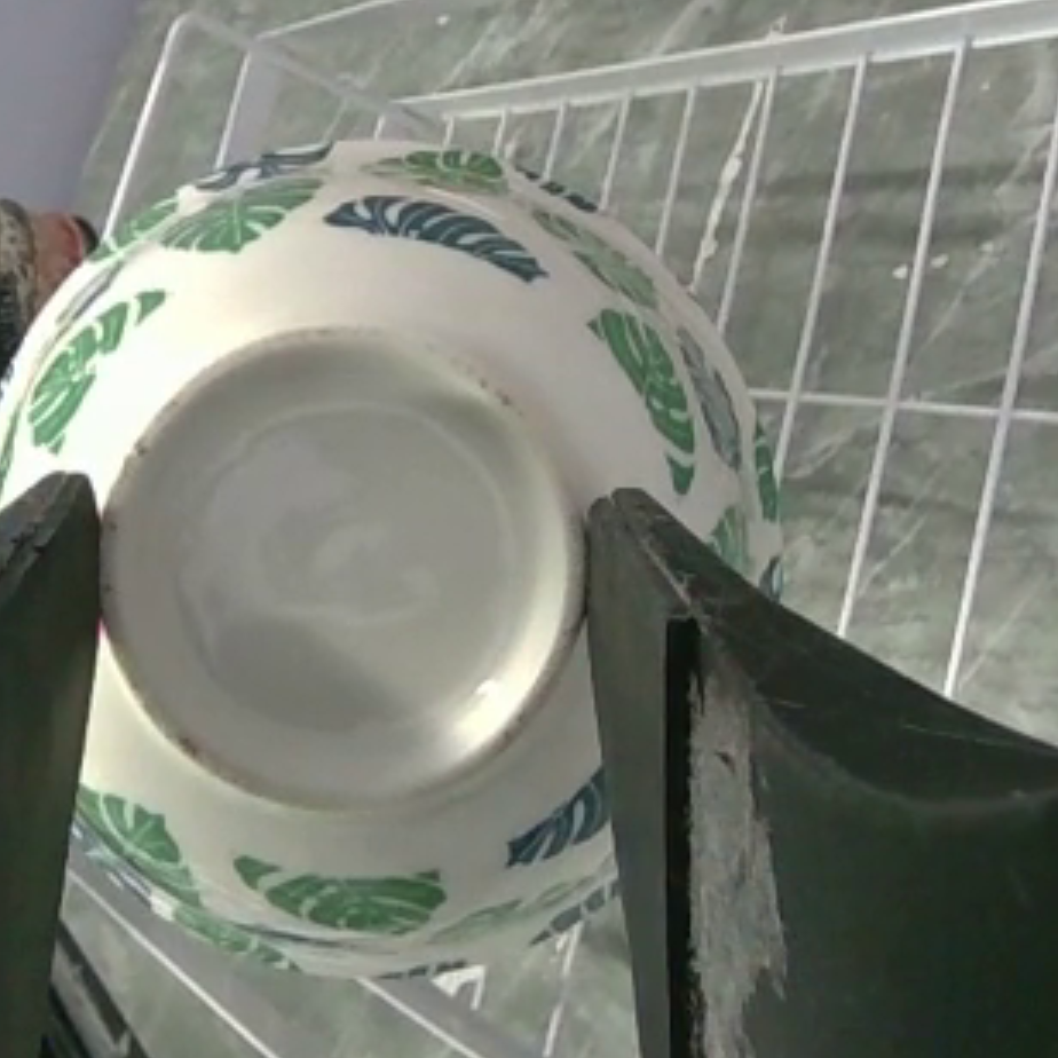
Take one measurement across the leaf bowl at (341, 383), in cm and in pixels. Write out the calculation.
Real size ≈ 10.8 cm
Edges: (268, 155), (518, 947)
Apparent size = √((518 − 268)² + (947 − 155)²) = 831 px
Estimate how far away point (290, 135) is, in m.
0.628
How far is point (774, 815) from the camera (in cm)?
6.9
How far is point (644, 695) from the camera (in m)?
0.109
